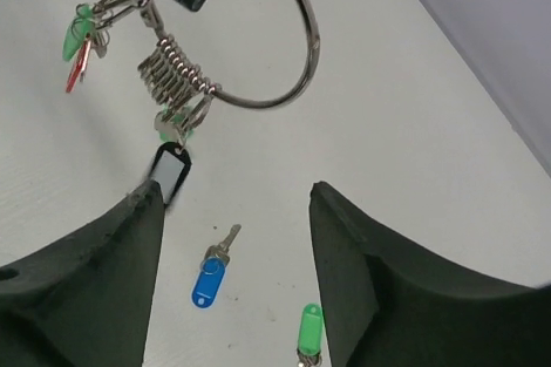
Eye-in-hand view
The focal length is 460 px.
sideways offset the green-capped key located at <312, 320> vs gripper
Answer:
72 mm to the right
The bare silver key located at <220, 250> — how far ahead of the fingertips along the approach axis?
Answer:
123 mm
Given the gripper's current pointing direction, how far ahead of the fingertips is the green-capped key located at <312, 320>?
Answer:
68 mm
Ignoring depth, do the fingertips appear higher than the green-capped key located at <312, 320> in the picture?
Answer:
Yes
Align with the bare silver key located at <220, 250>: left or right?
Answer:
Left
